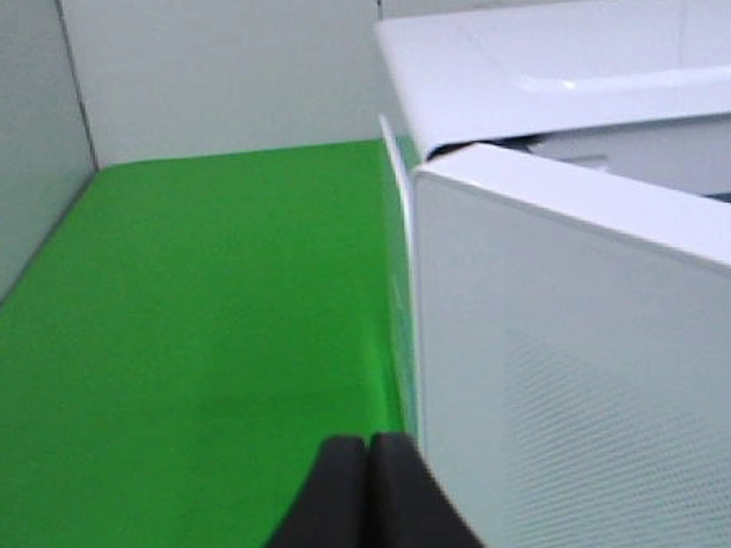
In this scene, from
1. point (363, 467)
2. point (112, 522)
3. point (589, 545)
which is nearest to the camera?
point (363, 467)

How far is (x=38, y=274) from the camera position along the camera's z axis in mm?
871

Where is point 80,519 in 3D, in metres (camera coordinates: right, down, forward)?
(-0.183, 0.158, 0.520)

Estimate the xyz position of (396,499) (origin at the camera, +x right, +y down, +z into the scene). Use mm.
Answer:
(4, 27, 96)

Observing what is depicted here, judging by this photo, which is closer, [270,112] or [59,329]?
[59,329]

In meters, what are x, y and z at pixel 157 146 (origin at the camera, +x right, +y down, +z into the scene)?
(-0.284, -0.174, 1.108)

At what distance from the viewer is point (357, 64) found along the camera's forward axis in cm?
106.9

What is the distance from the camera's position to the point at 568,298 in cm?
22.8

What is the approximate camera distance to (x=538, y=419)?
0.826 ft

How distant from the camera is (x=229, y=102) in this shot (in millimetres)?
1084

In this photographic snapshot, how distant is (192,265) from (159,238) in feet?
0.327

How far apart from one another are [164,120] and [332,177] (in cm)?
24.3

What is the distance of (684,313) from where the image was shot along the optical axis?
0.658ft

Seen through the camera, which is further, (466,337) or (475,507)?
(475,507)

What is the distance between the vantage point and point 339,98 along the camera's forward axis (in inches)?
42.94

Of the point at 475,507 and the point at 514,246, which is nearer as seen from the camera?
the point at 514,246

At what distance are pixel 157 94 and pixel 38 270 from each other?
31.4 centimetres

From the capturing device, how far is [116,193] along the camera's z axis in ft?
3.555

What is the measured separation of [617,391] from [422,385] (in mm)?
88

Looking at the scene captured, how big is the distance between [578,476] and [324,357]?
434mm

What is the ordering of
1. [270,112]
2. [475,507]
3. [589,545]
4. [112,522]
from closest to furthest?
1. [589,545]
2. [475,507]
3. [112,522]
4. [270,112]

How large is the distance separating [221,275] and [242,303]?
0.071m

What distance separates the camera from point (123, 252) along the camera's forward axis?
35.60 inches
